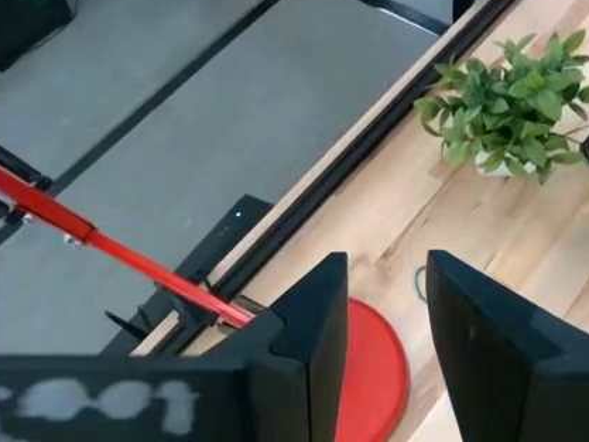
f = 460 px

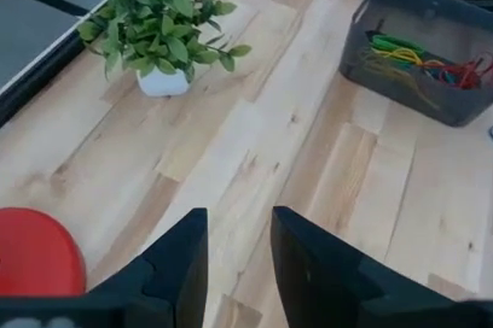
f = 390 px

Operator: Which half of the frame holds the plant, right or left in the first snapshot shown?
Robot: right
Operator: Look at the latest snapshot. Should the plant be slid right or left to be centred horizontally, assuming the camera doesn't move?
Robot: right
